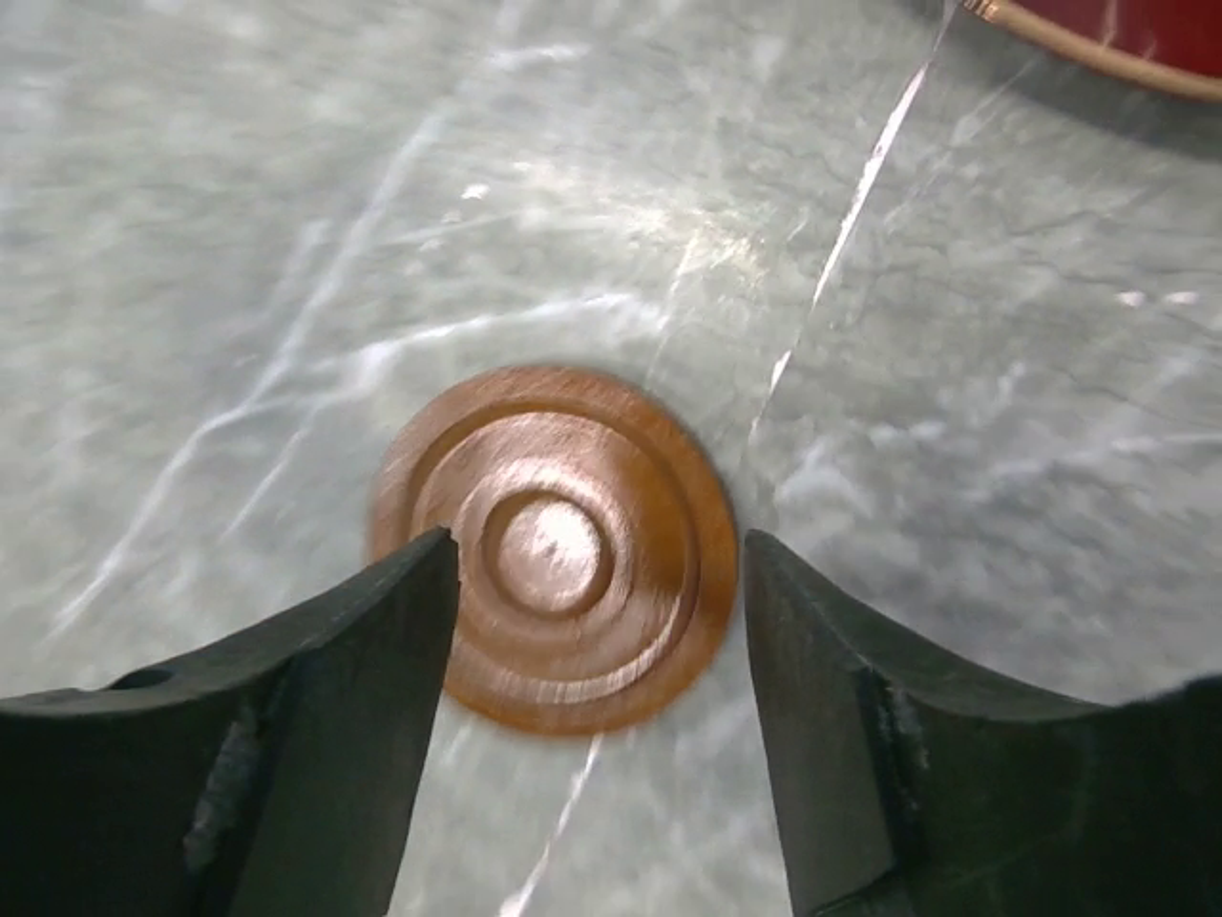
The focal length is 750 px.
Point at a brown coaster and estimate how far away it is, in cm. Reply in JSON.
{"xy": [583, 507], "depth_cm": 21.1}
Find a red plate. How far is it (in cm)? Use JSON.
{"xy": [1152, 42], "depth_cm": 16.1}
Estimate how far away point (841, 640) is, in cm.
9.0
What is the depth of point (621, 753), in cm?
22.6
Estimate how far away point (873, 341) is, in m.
0.196
